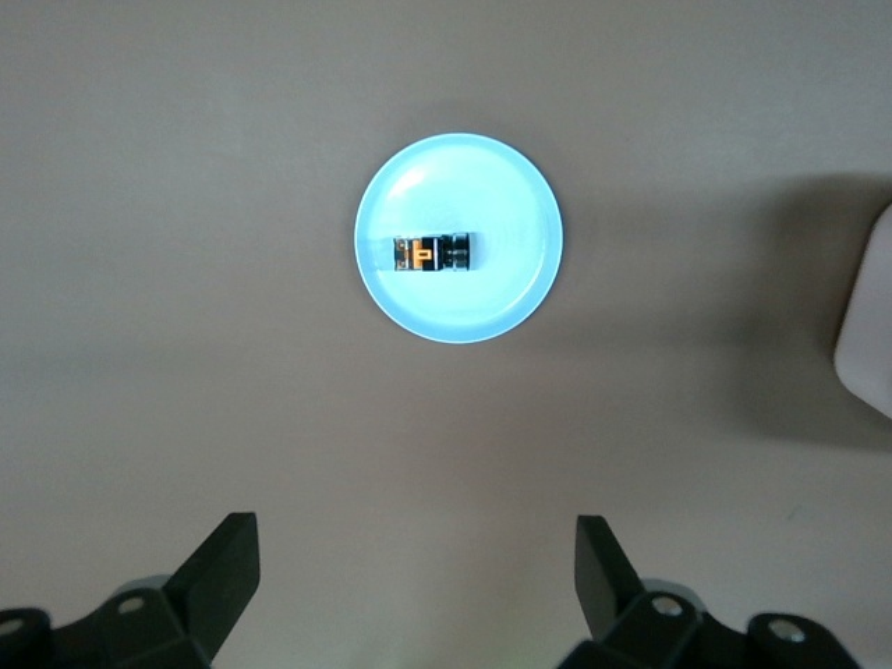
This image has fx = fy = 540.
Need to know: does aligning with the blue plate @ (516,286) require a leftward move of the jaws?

Nope

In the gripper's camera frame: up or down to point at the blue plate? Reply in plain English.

From the wrist cam's viewpoint, getting the tool on the blue plate means going up.

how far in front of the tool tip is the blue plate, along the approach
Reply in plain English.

Along the tool axis, the blue plate sits beyond the tool tip by 13.7 in.

